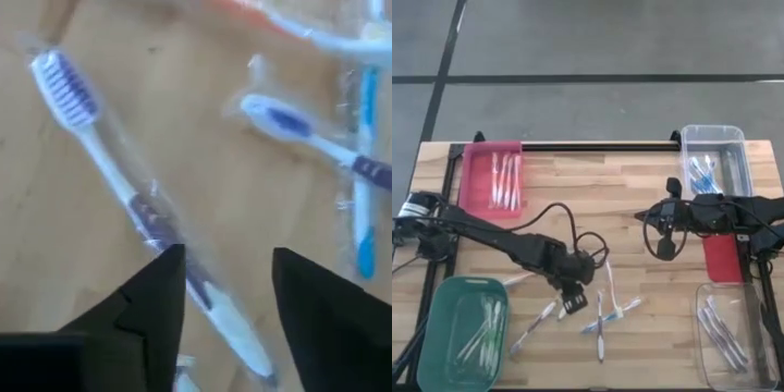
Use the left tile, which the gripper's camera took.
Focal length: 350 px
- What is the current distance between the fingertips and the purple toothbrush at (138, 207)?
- Approximately 5.8 centimeters
